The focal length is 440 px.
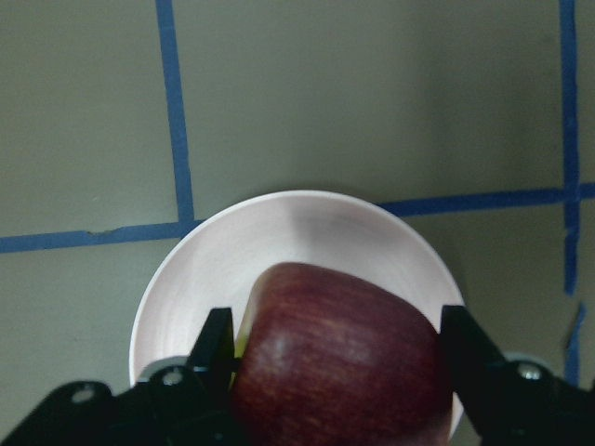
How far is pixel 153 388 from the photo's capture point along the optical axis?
0.329 feet

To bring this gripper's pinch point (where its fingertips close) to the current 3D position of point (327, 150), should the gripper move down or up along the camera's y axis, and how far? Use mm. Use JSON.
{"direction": "up", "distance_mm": 82}

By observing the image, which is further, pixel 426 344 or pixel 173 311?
pixel 173 311

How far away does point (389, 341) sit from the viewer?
12.5cm

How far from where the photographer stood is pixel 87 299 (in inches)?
10.77

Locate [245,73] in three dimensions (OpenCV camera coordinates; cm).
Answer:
(-3.6, -8.9, 26.2)

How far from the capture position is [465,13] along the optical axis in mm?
258

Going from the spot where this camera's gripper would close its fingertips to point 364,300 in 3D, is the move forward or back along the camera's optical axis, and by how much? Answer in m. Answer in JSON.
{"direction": "back", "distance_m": 0.024}

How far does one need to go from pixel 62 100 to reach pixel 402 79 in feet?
0.676

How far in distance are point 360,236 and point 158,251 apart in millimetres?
125

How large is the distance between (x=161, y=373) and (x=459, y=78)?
236 mm

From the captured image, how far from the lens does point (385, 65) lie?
26.1 centimetres

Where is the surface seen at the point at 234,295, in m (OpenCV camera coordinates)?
(-0.043, 0.045, 0.267)

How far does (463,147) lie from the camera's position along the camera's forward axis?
0.265 m

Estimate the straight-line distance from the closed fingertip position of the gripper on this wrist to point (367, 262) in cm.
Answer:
10.9

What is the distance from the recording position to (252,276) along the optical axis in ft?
0.875

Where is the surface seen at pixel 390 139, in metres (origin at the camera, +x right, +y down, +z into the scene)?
(0.052, -0.050, 0.265)

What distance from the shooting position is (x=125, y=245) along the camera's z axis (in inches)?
10.66

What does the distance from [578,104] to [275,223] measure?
7.76 inches

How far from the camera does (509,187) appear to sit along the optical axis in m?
0.267

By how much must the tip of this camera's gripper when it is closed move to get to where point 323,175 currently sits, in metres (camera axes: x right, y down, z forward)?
(0.000, -0.067, 0.108)

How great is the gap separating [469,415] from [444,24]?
0.240m

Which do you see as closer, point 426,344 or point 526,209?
point 426,344

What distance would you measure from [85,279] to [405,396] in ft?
0.736

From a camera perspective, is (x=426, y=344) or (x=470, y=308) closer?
(x=426, y=344)
